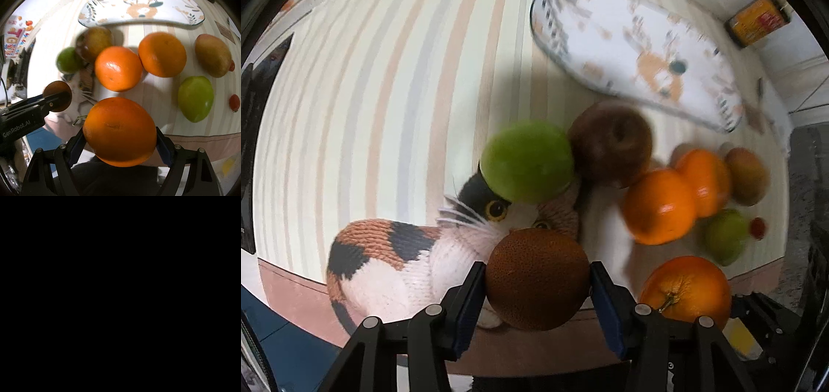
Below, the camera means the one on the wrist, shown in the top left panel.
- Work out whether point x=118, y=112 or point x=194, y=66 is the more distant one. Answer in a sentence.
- Between point x=118, y=112 and point x=194, y=66, the one lying at greater depth is point x=194, y=66.
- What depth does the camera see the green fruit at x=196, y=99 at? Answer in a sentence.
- The photo places the green fruit at x=196, y=99 at a depth of 7.6 cm.
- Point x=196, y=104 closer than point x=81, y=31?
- Yes.
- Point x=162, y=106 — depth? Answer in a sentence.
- The depth of point x=162, y=106 is 12.3 cm.
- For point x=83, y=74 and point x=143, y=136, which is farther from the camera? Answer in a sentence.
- Between point x=83, y=74 and point x=143, y=136, the object deeper in the scene is point x=83, y=74.
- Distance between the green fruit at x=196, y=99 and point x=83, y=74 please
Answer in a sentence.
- A string stretched from the green fruit at x=196, y=99 to point x=83, y=74 would measure 18.2 cm.
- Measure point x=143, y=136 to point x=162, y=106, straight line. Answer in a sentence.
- As the crow flies, point x=143, y=136 to point x=162, y=106 is 6.8 cm.
